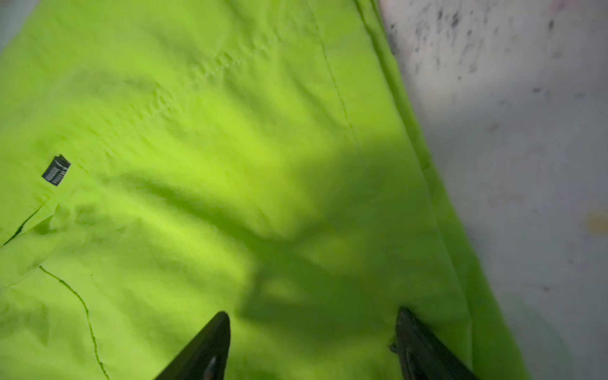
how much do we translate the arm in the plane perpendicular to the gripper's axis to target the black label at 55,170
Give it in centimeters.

15.5 cm left; 4.2 cm up

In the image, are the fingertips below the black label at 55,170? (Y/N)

Y

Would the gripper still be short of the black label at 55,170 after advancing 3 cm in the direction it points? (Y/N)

Y

